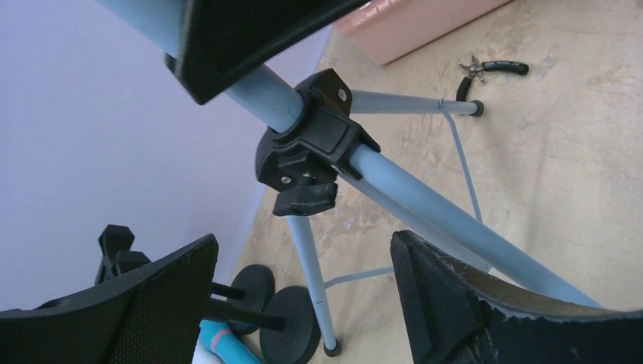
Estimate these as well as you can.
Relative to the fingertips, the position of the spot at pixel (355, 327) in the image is lower.
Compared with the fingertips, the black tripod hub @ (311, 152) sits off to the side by 0.2 cm to the right.
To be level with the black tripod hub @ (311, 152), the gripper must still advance 1.6 cm.
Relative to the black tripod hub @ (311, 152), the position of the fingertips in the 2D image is lower.
